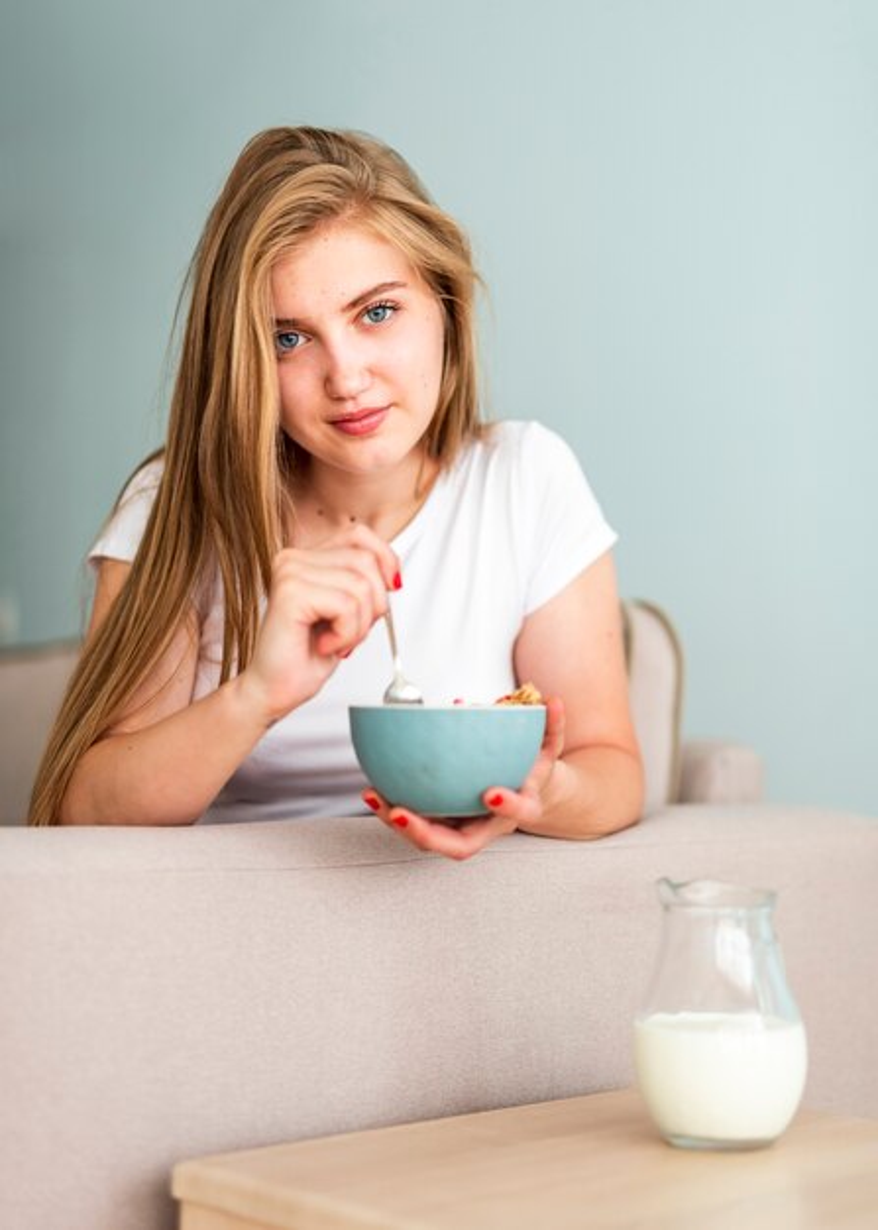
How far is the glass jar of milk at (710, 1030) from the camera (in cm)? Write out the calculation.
Edges: (719, 881), (717, 1149)
Real size: about 15.7 cm
Apparent size = sqrt((719 - 717)^2 + (1149 - 881)^2) = 268 px
Focal length: about 2830 px
Distance = focal length * real size / apparent size = 2830 * 15.7 / 268 = 165.8 cm
